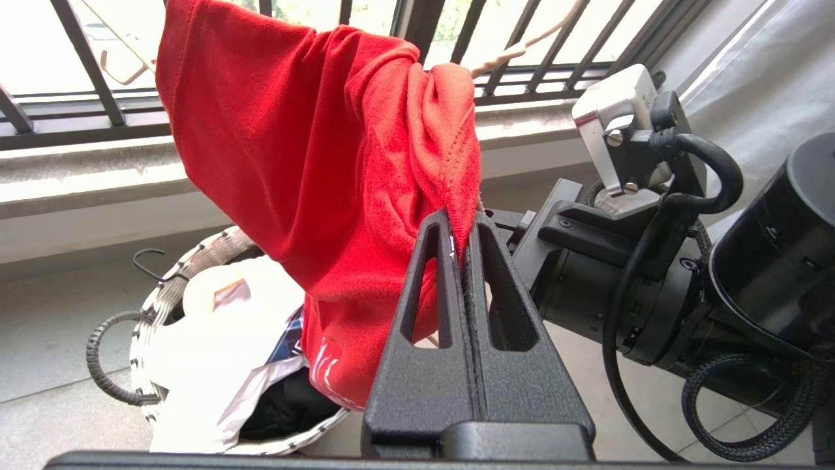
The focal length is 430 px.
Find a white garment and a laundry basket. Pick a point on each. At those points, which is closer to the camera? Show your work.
White garment: pixel (210, 351), depth ≈ 61.5 cm
Laundry basket: pixel (227, 247), depth ≈ 71.7 cm
Comparison: 61.5 < 71.7
Answer: white garment
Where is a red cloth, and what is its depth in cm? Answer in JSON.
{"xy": [326, 141], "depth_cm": 20.9}
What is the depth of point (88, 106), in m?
0.74
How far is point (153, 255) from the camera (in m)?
0.98
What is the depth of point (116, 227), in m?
0.85
